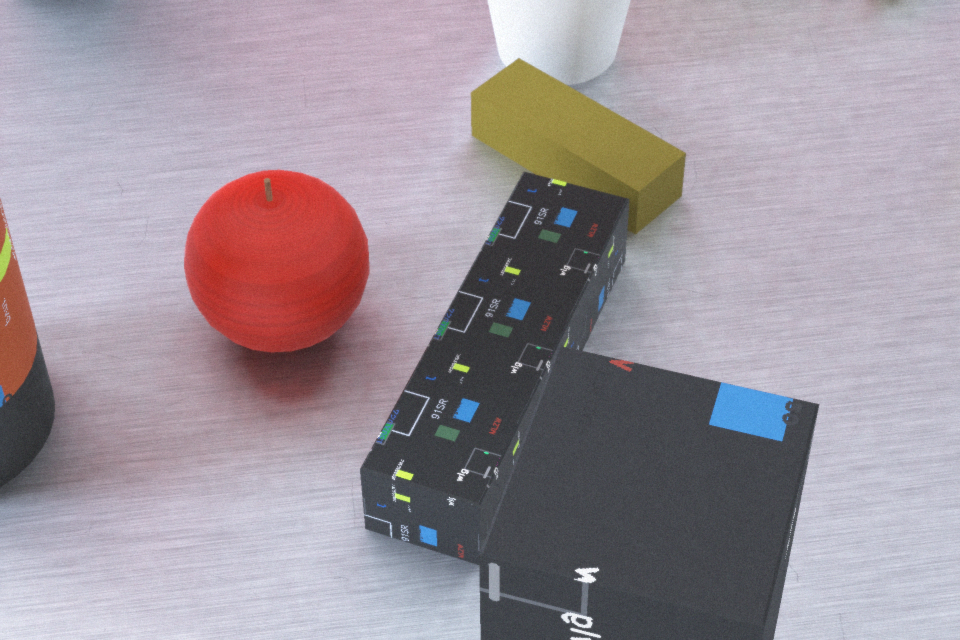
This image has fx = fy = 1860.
From the camera, how far is the box at x=492, y=365?
1) 28 in 2) 43 in 3) 102 in 4) 66 in
1
Point x=519, y=420 or the block at x=576, y=140, farther from camera?
1) the block at x=576, y=140 2) point x=519, y=420
1
From this vantage point, how far off is point x=373, y=197?
1) 33 in 2) 63 in 3) 122 in 4) 17 in
1
What's the range from the camera to point x=798, y=349?
1) 46 in 2) 30 in
2
depth of point x=735, y=516
1) 10 in 2) 6 in 3) 18 in
3
Can you tell how far point x=537, y=356 is from the camera?
1) 28 in 2) 51 in 3) 16 in 4) 9 in
1
